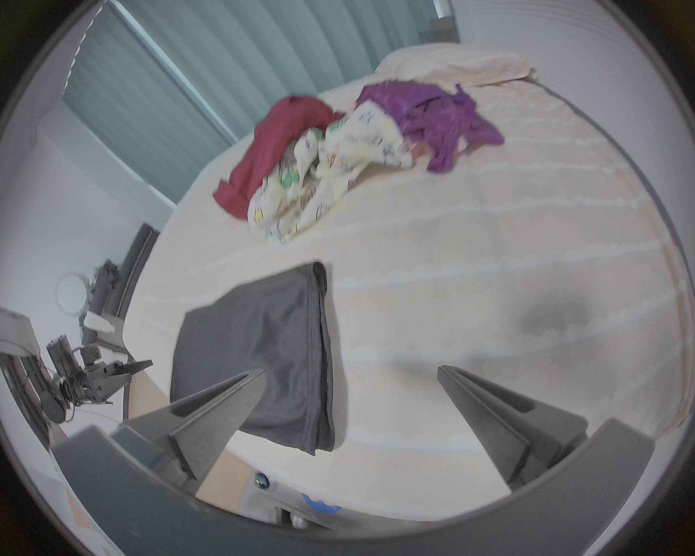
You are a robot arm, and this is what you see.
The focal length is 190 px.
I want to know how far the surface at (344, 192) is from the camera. 27.6cm
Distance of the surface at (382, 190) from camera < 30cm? Yes
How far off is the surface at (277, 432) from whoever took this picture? 15.0cm
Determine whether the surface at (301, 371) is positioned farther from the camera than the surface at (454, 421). Yes
